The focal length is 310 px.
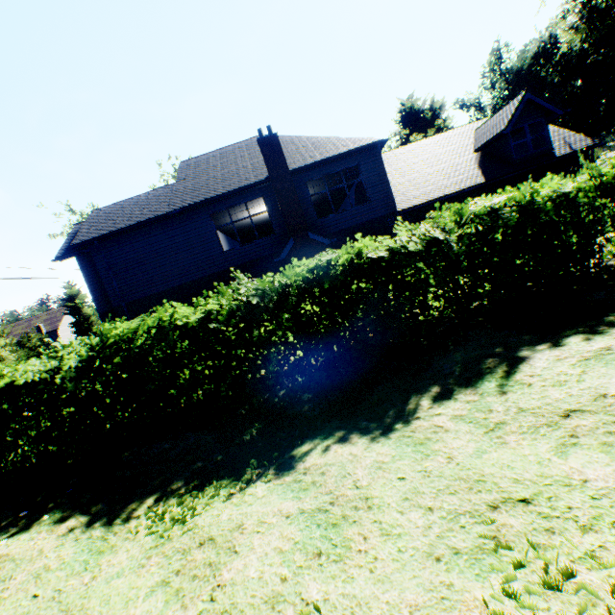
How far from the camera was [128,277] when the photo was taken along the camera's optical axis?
608 inches

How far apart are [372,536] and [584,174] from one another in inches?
371

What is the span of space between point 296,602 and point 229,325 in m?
4.39

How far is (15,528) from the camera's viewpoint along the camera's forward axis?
4391 millimetres

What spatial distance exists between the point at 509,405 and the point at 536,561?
190 centimetres

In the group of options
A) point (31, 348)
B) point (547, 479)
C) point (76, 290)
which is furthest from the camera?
point (76, 290)

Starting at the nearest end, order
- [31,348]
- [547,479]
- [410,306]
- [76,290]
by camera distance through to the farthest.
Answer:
[547,479]
[410,306]
[31,348]
[76,290]

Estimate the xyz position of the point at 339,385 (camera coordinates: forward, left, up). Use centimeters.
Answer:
(581, -61, -148)

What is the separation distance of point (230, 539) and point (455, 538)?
211cm

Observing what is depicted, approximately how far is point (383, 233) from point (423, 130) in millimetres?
41796

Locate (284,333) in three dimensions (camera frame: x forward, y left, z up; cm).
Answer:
(681, 50, -59)

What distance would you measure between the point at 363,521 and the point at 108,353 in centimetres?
578

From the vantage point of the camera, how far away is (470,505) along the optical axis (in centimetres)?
265

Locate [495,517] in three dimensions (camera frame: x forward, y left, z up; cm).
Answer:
(248, -152, -169)

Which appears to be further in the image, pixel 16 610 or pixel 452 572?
pixel 16 610

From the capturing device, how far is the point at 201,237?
1537 cm

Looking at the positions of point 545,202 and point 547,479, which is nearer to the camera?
point 547,479

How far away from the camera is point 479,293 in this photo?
6.29 meters

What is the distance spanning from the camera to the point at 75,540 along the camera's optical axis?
12.7 feet

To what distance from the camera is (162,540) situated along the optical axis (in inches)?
139

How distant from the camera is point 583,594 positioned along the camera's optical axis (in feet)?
5.99

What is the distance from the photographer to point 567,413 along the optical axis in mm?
3203
